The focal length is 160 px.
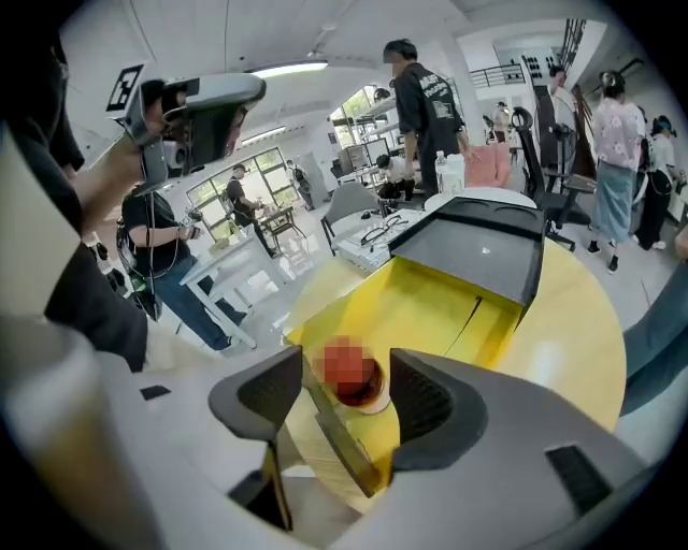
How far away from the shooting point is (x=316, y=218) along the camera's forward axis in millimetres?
4088

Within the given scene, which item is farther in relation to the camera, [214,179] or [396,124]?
[214,179]

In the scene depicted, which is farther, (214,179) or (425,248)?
(214,179)

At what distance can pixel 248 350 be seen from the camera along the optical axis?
1.30m

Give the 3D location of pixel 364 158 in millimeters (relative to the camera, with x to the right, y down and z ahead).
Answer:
(377, -2140, 2724)

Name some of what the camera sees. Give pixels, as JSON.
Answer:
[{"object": "bottle", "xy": [352, 376]}]

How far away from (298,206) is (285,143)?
2280mm

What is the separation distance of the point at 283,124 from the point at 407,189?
4.08m

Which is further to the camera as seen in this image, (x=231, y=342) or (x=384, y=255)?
(x=231, y=342)

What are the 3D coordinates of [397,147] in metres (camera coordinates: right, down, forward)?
(0.933, -2.216, 2.442)

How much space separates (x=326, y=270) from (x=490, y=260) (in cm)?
33.9

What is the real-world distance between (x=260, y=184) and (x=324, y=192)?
2.19 m

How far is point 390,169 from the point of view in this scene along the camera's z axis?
7.552 feet

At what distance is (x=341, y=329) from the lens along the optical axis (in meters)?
0.24

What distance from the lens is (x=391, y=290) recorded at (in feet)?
0.88

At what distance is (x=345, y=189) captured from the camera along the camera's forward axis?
4.383 feet

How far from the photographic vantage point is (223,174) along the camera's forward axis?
4100 millimetres

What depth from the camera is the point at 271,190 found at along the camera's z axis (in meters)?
5.06
